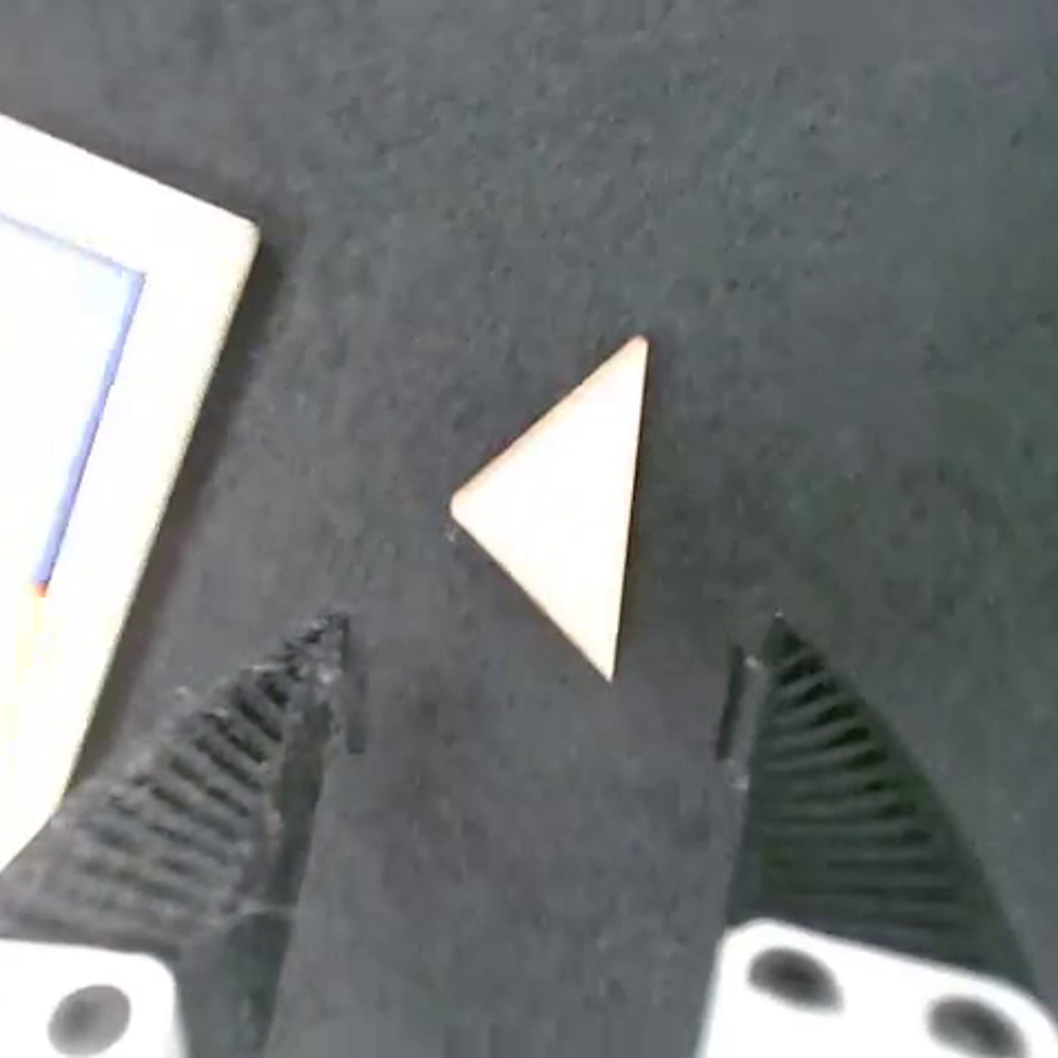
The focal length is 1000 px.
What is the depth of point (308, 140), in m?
0.137
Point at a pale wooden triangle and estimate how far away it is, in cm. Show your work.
Pixel: (545, 505)
Edge pixels: (460, 490), (629, 508)
Size in the image = √((629 − 460)² + (508 − 490)²) = 170 px
True size ≈ 2.5 cm
Depth = focal length × true size / size in the image = 1000 × 2.5 / 170 = 14.7 cm
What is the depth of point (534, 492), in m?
0.148
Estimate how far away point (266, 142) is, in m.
0.137
